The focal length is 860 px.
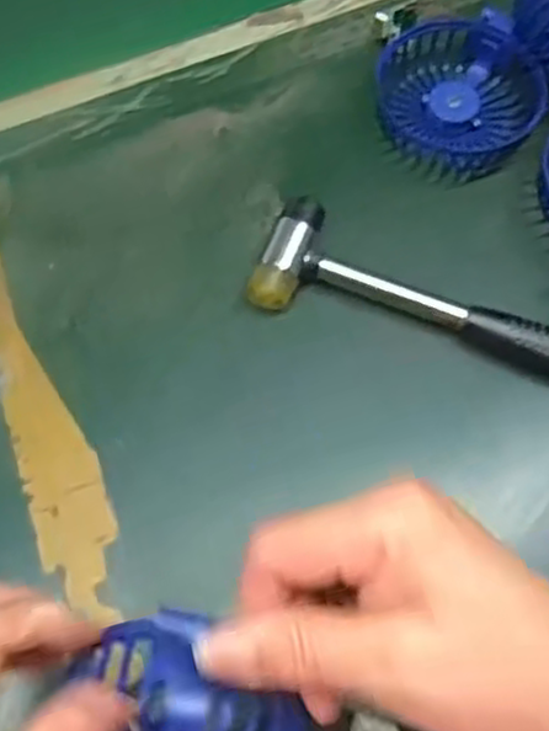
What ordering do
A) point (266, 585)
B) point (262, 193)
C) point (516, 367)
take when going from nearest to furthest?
point (266, 585), point (516, 367), point (262, 193)

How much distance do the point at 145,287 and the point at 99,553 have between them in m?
0.139

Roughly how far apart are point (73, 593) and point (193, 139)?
25.2cm

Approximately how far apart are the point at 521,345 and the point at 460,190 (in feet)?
0.333

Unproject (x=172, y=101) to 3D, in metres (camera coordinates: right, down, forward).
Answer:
(-0.060, -0.156, 0.487)

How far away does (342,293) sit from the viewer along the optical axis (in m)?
0.452

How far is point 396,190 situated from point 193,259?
121 mm

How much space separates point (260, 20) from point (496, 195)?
18.1 cm

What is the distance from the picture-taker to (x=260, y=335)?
0.455m

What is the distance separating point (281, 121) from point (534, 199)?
0.147 meters

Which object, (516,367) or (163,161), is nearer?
(516,367)

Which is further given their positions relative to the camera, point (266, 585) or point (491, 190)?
point (491, 190)

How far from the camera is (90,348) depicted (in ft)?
1.462

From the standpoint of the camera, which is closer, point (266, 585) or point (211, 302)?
point (266, 585)

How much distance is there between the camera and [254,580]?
273mm

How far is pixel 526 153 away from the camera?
477mm

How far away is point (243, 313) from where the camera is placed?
1.499 ft

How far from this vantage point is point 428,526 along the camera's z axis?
0.856 ft

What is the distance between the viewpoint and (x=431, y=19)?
0.480 meters

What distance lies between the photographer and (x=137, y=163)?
47.6 centimetres

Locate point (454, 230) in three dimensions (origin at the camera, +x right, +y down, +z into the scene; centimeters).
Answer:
(9.7, -7.5, 47.1)

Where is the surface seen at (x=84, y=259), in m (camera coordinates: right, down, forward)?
(-0.105, -0.059, 0.460)

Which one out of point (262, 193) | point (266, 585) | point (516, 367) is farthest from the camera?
point (262, 193)
